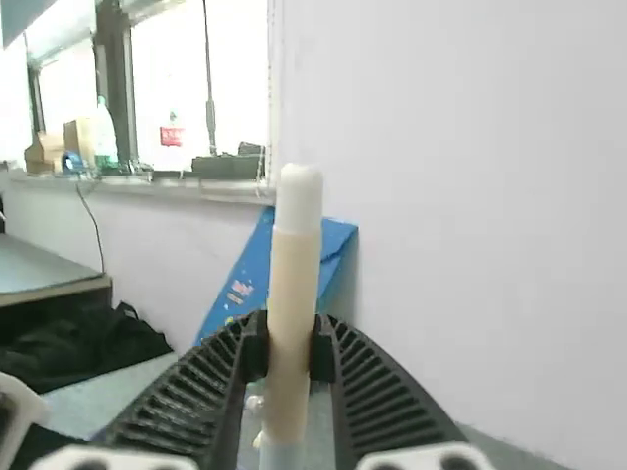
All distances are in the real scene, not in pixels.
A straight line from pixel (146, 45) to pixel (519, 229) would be 107.4 centimeters long.
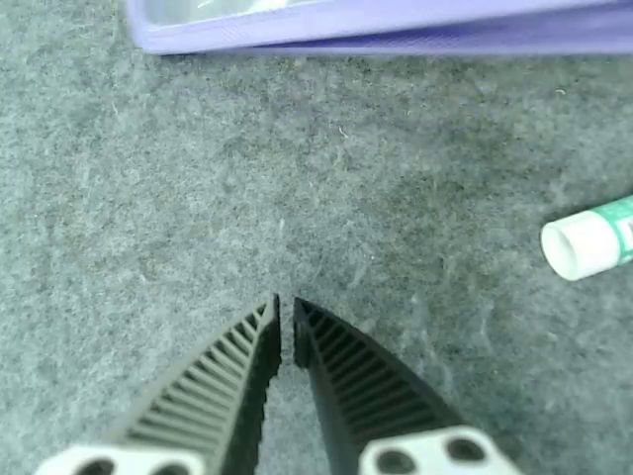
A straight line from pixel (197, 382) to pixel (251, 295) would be 6.4 centimeters long.
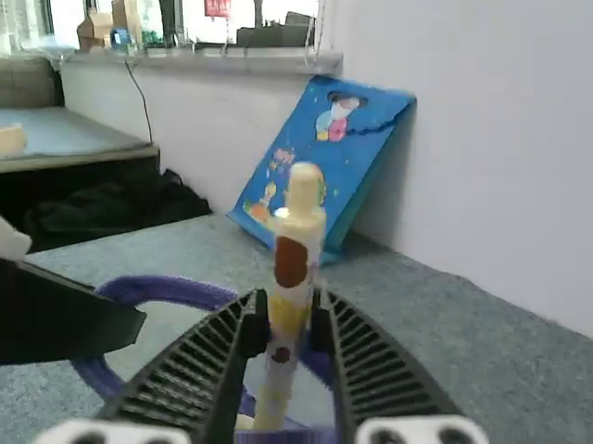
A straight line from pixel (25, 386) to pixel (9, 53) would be 224.5 centimeters long.
